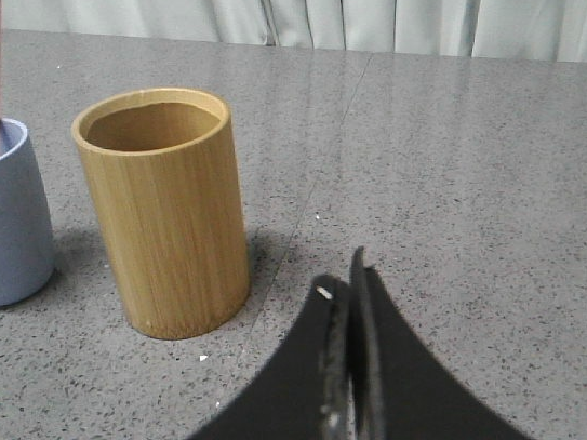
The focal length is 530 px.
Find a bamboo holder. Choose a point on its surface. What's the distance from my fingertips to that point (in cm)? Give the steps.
Where the fingertips would meet: pixel (350, 314), depth ≈ 11.7 cm
Bamboo holder: pixel (178, 283), depth ≈ 30.2 cm
Forward = object depth - fingertip depth = 30.2 - 11.7 = 18.5 cm
Right of the fingertips ≈ -9.2 cm
Down from the fingertips ≈ 3.3 cm
Straight-line distance = sqrt(forward^2 + right^2 + down^2) = sqrt(18.5^2 + (-9.2)^2 + 3.3^2) = 20.9 cm
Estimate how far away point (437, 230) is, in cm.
41.2
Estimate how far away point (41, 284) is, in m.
0.360
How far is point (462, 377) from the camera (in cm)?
29.9
